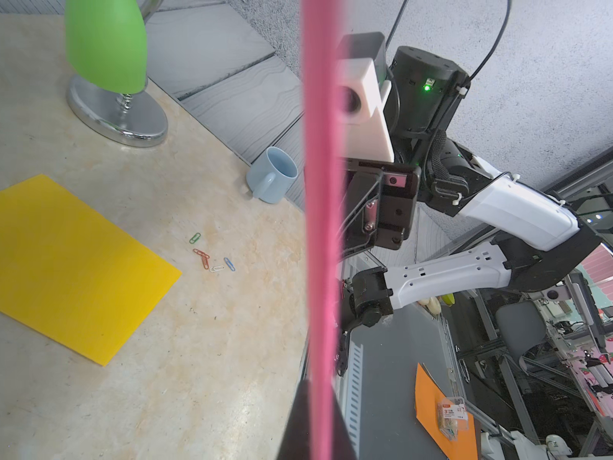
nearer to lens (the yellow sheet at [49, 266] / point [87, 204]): yellow sheet at [49, 266]
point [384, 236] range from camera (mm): 226
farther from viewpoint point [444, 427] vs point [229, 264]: point [444, 427]
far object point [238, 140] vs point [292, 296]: point [238, 140]
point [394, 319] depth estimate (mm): 723
